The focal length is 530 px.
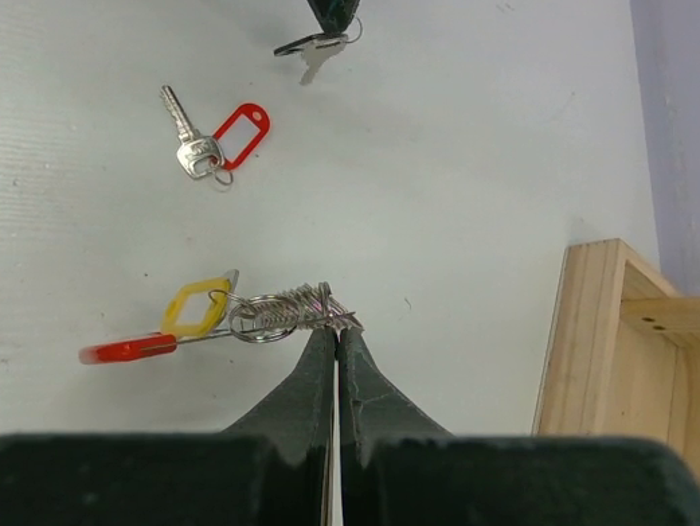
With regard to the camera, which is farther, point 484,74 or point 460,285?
point 484,74

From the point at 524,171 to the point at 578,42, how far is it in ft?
0.619

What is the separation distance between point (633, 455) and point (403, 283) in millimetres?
337

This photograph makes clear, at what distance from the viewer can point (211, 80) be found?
30.4 centimetres

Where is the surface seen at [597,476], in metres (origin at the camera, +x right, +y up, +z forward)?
(0.015, -0.013, 0.032)

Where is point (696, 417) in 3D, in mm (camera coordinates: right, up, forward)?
(361, -161, 540)

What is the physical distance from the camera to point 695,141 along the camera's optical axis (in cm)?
60.0

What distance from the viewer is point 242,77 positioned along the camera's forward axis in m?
0.316

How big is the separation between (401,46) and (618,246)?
24.8cm

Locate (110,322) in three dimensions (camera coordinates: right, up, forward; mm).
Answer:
(-118, -29, 256)

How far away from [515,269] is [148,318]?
301 mm

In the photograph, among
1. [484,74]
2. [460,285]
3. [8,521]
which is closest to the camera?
[8,521]

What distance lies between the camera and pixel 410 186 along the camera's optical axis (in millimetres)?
386

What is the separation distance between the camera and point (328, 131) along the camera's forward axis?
34.8 cm

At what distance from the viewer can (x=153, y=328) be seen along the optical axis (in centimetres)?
26.7

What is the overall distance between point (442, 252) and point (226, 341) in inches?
7.17

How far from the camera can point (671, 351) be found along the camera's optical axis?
1.876ft

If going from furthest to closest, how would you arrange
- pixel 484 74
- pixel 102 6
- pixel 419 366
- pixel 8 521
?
pixel 484 74 → pixel 419 366 → pixel 102 6 → pixel 8 521

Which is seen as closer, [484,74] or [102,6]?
[102,6]

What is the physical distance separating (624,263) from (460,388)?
189 mm

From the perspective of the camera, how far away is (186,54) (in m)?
0.297

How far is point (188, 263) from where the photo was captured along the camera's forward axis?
11.11 inches
